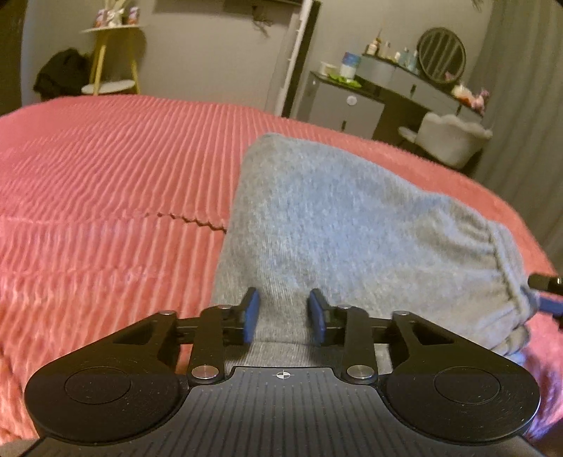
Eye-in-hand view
Q1. Which of the pink ribbed bedspread at (x=106, y=183) and the pale chair at (x=447, y=137) is the camera farther from?
A1. The pale chair.

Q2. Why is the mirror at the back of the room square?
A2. The mirror isn't square; it has a rounded, oval shape.

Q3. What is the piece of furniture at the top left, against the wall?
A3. It is a small side table or stool with yellow legs.

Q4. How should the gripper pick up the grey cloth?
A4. Pinch a fold of the fabric gently and lift slowly, so it doesn't snag or drag the cover underneath.

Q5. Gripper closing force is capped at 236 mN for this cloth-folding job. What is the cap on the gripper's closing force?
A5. The closing force is capped at 236 mN.

